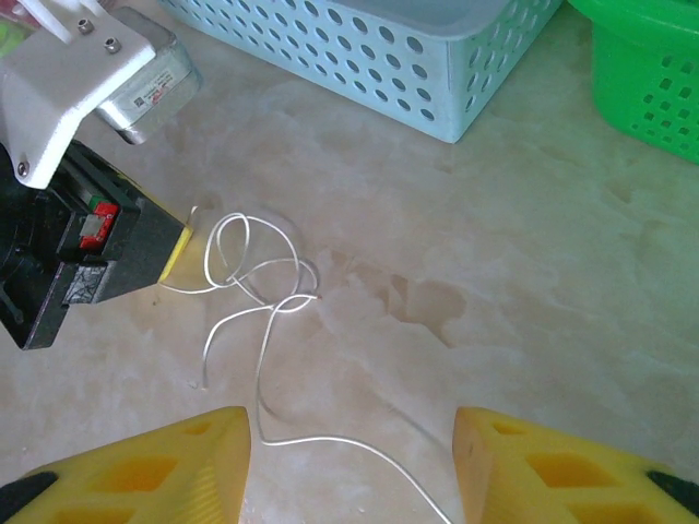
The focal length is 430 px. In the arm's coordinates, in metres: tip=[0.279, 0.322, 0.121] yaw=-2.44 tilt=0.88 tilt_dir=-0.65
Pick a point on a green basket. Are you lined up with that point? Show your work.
Green basket: at (644, 38)
Where the gripper would land if lowered straight down: (415, 438)
Gap right in the picture ≈ 0.090 m
Gap up in the picture ≈ 0.113 m
Picture right, in the arm's axes = (cos(yaw), sin(yaw)) = (cos(-2.44), sin(-2.44)) = (-0.764, -0.645)
Picture up, in the arm's axes = (-sin(yaw), cos(yaw)) = (0.645, -0.764)
Move = gap right · picture right + gap up · picture up = 0.090 · (-0.764, -0.645) + 0.113 · (0.645, -0.764) = (0.004, -0.144) m
Goal = tip + move = (0.279, 0.322) + (0.004, -0.144) = (0.283, 0.178) m
Length of the move = √(0.004² + (-0.144)²) = 0.144 m
Lined up (within 0.02 m)? 0.144 ≥ 0.02, so no
